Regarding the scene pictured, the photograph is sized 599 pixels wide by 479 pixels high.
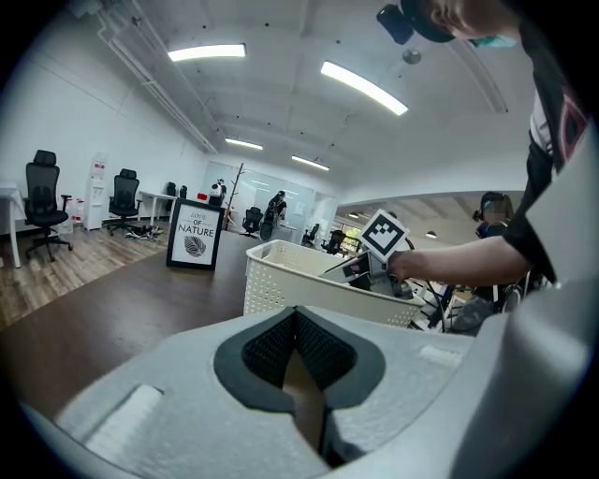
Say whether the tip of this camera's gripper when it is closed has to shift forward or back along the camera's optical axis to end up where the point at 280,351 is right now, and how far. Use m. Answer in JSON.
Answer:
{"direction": "back", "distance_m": 0.032}

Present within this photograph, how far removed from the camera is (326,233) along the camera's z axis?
204.19 inches

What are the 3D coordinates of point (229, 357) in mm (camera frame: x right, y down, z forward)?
(-28, 51, 46)

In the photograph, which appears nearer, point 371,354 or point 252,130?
point 371,354

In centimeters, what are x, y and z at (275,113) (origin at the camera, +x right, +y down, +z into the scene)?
(-55.9, -332.4, 305.7)

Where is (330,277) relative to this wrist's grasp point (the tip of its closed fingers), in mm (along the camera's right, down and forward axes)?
(61, 27, 167)

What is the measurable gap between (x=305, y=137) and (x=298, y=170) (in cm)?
131.3

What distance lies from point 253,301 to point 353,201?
4.744 m

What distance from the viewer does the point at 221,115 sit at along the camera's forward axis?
326.7 centimetres

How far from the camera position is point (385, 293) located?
0.227m

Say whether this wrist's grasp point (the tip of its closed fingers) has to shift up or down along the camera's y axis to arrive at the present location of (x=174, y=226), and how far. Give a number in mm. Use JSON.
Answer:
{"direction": "up", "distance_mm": 85}

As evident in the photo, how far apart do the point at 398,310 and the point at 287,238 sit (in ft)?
15.495

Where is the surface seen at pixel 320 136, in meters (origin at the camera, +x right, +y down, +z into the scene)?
(0.695, -2.949, 3.568)

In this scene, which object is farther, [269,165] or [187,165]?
[269,165]

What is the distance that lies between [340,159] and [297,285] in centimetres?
520.7

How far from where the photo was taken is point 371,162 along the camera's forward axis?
12.180ft

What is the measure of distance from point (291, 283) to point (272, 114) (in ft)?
14.816

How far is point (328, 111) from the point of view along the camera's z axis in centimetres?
261.1

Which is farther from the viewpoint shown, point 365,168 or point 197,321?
point 365,168

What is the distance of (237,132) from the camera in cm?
406.6

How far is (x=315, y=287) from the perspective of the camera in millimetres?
221

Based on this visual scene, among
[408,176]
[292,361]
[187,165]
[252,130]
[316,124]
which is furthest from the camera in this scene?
[252,130]

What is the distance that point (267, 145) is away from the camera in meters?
4.669

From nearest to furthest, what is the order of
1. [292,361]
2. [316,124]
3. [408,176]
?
1. [292,361]
2. [408,176]
3. [316,124]

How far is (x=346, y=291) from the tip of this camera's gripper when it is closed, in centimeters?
13.3

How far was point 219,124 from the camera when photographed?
3593mm

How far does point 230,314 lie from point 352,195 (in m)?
4.924
